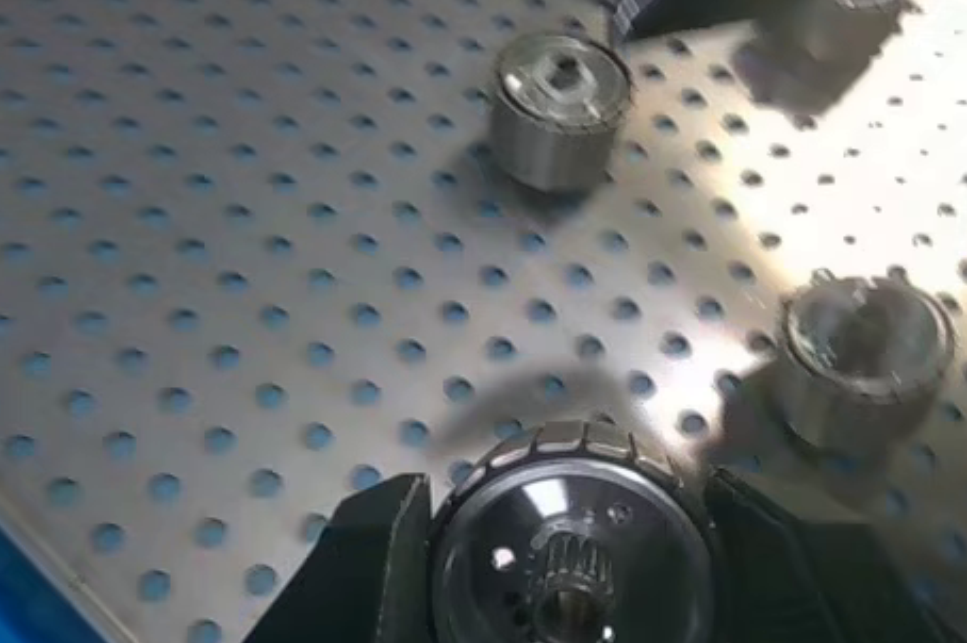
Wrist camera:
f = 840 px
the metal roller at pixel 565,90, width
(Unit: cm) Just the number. 3.2
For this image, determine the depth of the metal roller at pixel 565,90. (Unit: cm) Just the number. 20.5
